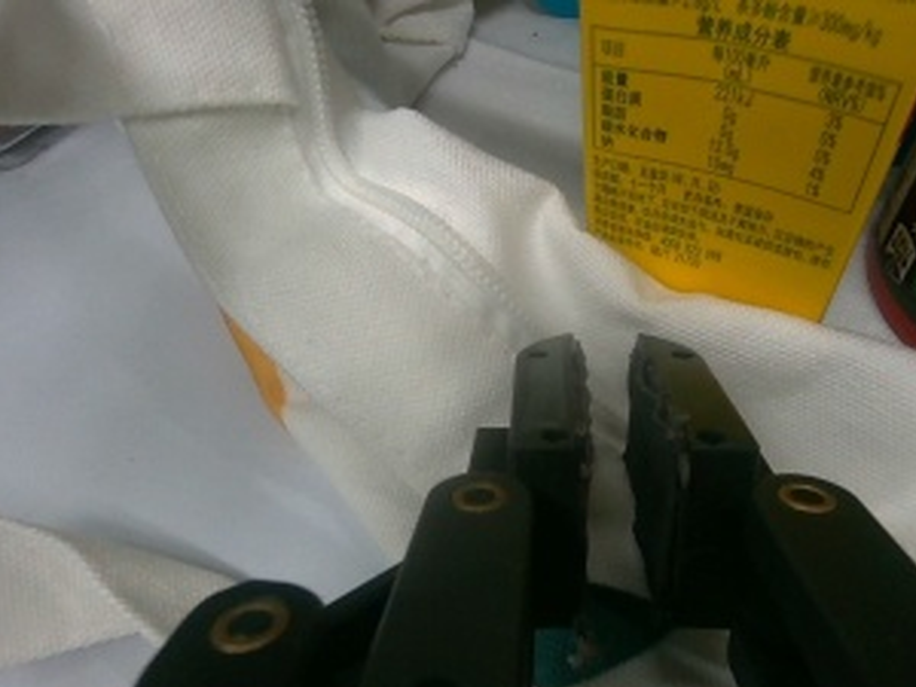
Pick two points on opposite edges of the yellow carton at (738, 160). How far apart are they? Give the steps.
Real size: about 4.1 cm
Edges: (584, 160), (890, 160)
Size in pixels = 890 - 584 = 306 px
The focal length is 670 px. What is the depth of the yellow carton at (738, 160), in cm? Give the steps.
Depth = focal length * real size / size in pixels = 670 * 4.1 / 306 = 9.0 cm
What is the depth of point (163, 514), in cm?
11.8
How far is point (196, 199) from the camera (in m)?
0.105
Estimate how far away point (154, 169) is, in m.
0.102
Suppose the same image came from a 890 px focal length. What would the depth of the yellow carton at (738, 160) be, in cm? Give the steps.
Depth = focal length * real size / size in pixels = 890 * 4.1 / 306 = 11.9 cm
